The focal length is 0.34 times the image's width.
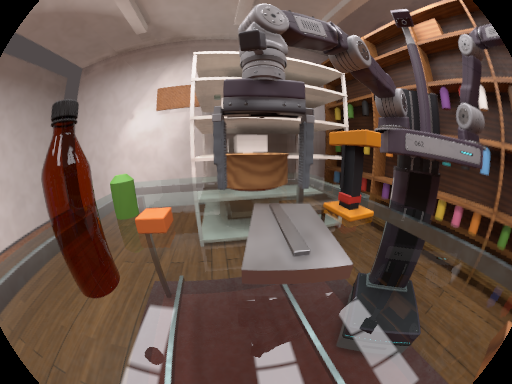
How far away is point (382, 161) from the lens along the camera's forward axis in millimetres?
1862

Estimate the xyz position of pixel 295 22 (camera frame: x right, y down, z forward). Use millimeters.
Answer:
(67, -288, 190)

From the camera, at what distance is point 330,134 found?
0.366m

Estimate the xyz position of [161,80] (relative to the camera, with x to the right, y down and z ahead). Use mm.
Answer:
(-1705, -2011, 2371)

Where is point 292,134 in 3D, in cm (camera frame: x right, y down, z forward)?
(69.5, -109.5, 314.9)

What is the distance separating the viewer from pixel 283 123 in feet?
5.911

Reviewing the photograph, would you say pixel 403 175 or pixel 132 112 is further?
pixel 132 112

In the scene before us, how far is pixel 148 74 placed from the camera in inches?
89.30

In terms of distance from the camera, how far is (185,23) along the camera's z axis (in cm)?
172.2

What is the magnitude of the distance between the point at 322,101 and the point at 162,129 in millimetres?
2594

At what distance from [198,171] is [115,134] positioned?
184.8 cm

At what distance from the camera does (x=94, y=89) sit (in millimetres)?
1990

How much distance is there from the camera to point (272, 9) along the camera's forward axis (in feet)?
0.527

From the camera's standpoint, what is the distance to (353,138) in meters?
0.294

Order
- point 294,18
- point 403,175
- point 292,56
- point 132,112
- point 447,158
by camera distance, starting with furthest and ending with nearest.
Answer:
point 292,56 > point 132,112 > point 403,175 > point 447,158 > point 294,18

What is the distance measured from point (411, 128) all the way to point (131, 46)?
417.3cm

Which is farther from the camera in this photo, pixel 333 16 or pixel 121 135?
pixel 121 135

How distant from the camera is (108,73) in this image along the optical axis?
199.6 centimetres

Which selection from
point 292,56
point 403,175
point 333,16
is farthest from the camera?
point 292,56

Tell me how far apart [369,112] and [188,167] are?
3078mm

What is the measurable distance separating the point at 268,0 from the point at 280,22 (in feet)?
8.889

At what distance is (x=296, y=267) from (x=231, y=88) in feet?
0.749

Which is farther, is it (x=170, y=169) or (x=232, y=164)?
(x=170, y=169)
